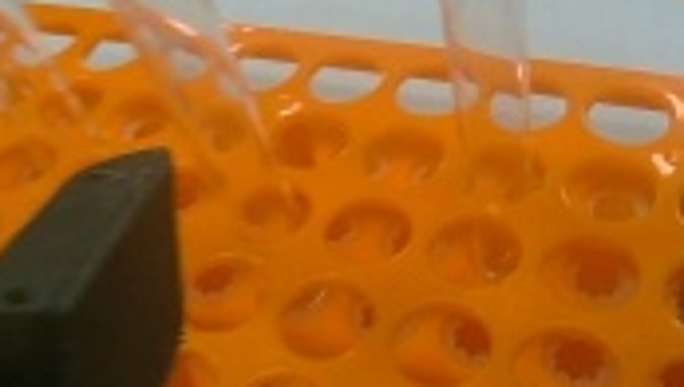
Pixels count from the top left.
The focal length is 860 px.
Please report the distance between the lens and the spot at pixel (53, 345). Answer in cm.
Roughly 7.0 cm.
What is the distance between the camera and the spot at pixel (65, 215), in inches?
Approximately 3.4 in.
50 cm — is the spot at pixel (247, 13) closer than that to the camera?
yep
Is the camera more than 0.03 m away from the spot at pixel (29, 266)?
yep
